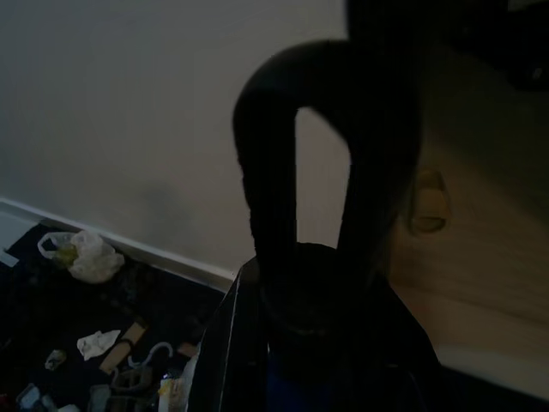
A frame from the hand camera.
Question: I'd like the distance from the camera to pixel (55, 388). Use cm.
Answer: Roughly 81.5 cm from the viewpoint.

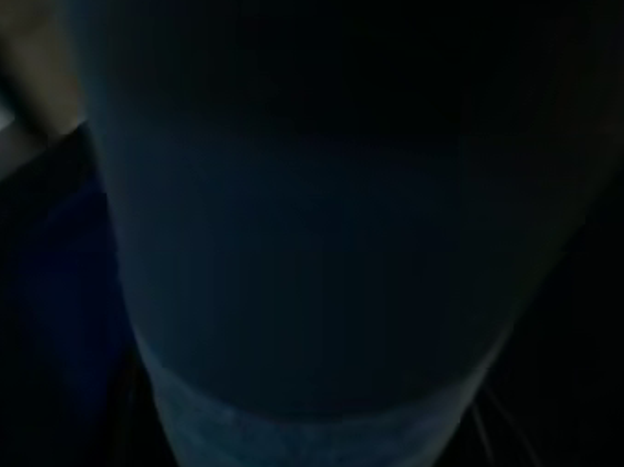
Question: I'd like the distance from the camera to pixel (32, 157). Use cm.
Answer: Roughly 81.2 cm from the viewpoint.

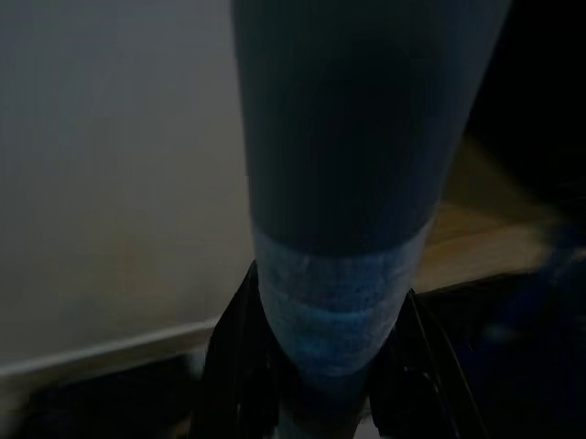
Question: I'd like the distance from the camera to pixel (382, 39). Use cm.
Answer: Roughly 4.1 cm from the viewpoint.

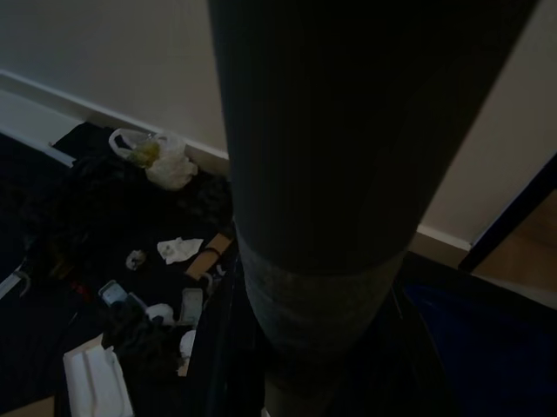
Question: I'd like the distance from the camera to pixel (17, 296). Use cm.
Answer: Roughly 79.1 cm from the viewpoint.

